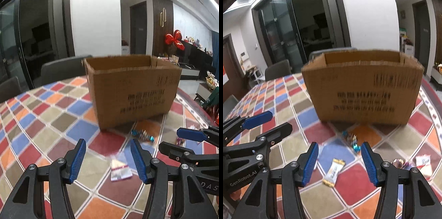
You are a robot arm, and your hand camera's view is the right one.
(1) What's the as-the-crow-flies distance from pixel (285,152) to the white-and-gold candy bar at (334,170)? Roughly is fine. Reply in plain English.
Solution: The direct distance between pixel (285,152) and the white-and-gold candy bar at (334,170) works out to 0.14m.
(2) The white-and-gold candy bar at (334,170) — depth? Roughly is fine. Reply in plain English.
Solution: The white-and-gold candy bar at (334,170) sits 0.17m from the camera.
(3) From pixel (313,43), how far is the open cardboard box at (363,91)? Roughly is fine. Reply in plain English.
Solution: The estimated distance from the open cardboard box at (363,91) to pixel (313,43) is 3.48m.
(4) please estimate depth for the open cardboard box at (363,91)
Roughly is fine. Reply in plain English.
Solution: Relative to the camera, the open cardboard box at (363,91) sits at a depth of 0.18m.
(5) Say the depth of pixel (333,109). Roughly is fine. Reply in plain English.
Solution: Seen from the camera, pixel (333,109) lies at a depth of 0.23m.
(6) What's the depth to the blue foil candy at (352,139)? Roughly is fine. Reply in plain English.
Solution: The depth at the blue foil candy at (352,139) is 0.21m.
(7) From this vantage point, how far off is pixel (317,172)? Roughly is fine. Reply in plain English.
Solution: The depth of pixel (317,172) is 0.18m.
